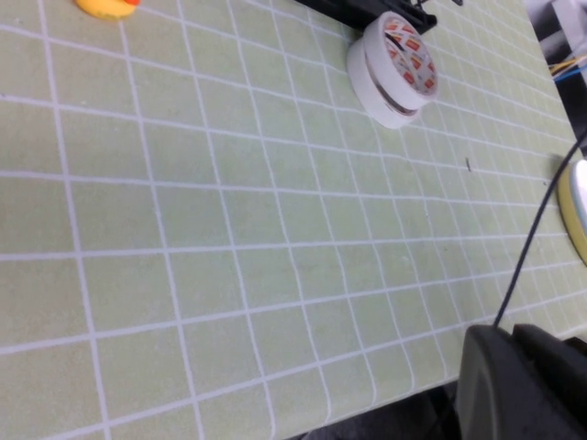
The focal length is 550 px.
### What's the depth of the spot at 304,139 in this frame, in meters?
0.424 m

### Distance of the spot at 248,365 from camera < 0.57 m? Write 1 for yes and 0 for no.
1

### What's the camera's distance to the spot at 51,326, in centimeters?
24.6 cm

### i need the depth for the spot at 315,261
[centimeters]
38.3 cm

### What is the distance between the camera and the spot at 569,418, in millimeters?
78 mm

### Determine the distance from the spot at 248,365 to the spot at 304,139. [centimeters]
18.6 cm

